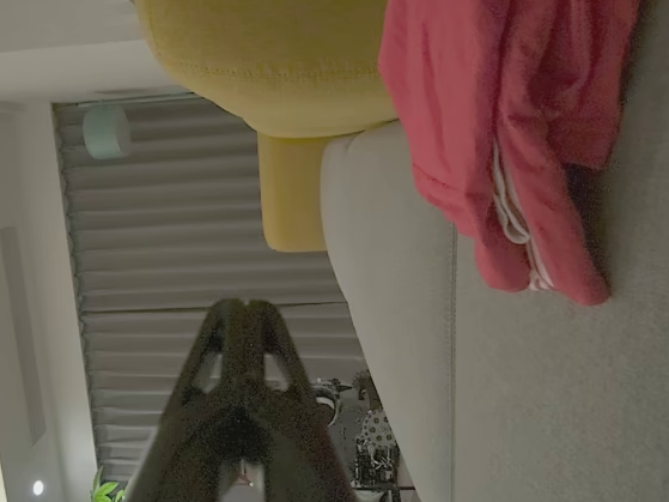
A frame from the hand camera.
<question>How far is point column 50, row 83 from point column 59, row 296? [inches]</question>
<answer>67.2 inches</answer>
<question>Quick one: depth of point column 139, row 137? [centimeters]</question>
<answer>381.7 centimeters</answer>
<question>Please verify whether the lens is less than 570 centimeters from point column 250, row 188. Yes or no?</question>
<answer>Yes</answer>
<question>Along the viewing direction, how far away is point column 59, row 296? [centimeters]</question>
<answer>392.7 centimeters</answer>
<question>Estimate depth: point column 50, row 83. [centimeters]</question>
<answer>279.4 centimeters</answer>
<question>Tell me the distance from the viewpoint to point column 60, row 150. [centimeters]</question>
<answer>379.4 centimeters</answer>
